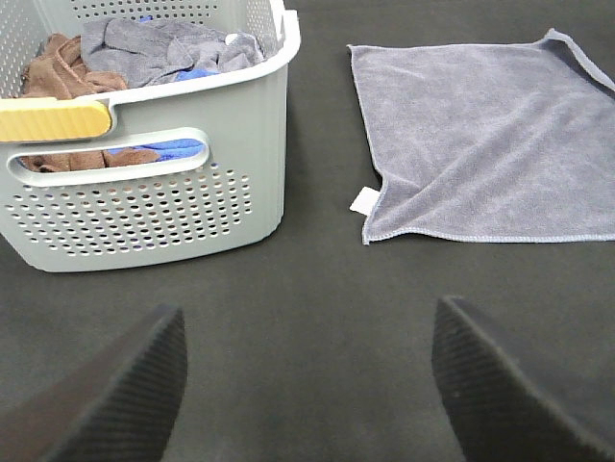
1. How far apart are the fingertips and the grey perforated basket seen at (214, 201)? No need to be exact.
27 centimetres
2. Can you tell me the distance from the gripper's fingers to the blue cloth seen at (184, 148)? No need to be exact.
31 centimetres
